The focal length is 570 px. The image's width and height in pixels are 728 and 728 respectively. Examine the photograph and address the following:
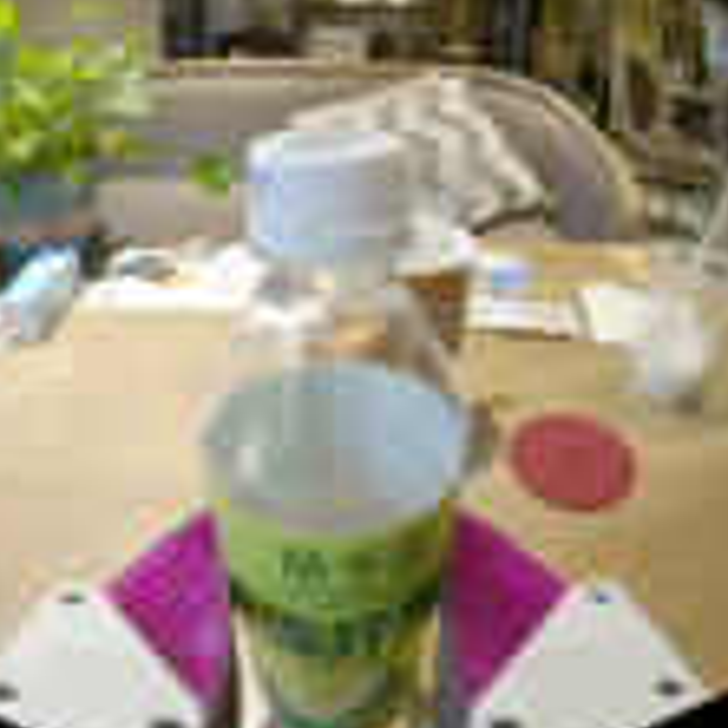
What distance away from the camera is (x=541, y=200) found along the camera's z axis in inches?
49.86

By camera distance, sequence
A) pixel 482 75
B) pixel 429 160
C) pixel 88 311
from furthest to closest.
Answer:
pixel 482 75
pixel 429 160
pixel 88 311

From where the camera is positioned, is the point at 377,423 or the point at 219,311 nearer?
the point at 377,423

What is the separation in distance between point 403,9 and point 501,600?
15.179 ft

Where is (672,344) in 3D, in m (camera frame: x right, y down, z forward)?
(0.228, -0.008, 0.381)

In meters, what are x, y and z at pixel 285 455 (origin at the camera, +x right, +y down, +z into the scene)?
(-0.013, 0.015, 0.094)

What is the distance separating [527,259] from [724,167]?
2178 mm

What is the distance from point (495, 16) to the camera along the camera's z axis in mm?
5040

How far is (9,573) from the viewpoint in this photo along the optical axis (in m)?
0.251

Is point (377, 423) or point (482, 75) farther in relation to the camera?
point (482, 75)

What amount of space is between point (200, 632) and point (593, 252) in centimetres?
67.1

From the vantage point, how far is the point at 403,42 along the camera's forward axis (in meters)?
3.929

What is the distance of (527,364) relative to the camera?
1.481ft

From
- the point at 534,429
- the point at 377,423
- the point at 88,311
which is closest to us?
the point at 377,423

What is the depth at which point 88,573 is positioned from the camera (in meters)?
0.263

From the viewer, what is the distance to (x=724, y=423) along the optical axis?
1.264 feet

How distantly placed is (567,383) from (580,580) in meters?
0.188

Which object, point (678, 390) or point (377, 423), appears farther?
point (678, 390)

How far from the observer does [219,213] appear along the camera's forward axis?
126.4cm

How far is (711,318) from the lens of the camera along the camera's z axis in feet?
1.173

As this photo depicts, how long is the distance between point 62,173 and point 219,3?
4526 millimetres

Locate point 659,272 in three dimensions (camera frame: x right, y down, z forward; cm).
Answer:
(21.5, -6.0, 37.3)

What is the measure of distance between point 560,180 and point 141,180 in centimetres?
110.1
